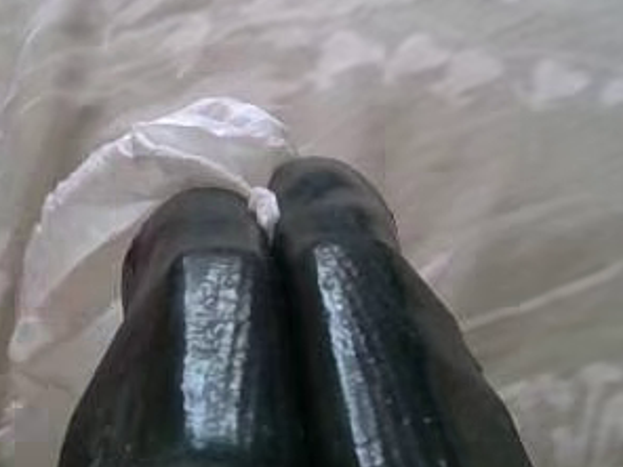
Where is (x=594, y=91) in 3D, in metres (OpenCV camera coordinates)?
(0.092, -0.047, 0.282)

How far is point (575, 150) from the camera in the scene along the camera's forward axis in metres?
0.266

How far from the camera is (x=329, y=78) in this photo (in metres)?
0.301

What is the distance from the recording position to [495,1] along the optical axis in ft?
1.053

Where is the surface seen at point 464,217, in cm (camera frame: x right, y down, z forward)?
(4.4, -0.5, 25.3)

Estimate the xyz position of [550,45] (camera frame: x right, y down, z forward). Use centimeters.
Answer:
(8.3, -6.6, 30.0)

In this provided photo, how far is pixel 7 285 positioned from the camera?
0.814 feet

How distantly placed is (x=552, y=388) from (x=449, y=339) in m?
0.156

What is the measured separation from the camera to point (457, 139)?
0.899 feet

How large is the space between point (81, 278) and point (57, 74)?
8.57 inches

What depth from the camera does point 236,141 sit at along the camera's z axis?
0.112 meters

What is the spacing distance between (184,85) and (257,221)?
0.222m

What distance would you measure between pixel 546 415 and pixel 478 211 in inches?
2.58

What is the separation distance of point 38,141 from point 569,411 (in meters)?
0.191

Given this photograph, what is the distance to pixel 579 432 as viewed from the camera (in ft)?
0.693

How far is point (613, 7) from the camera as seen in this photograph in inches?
12.21

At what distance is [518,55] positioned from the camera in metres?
0.299
